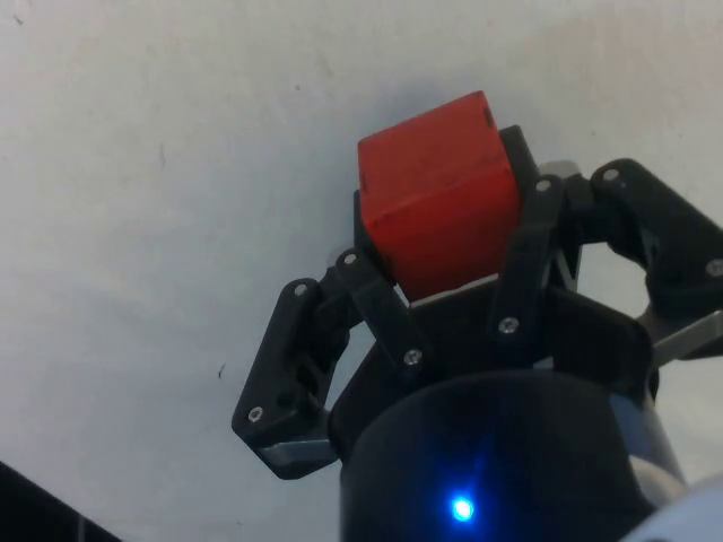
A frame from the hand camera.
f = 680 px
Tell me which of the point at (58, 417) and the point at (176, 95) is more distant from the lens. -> The point at (58, 417)
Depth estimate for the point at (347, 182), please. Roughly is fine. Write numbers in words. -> Fourteen inches
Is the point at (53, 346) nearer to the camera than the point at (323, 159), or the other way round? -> The point at (323, 159)
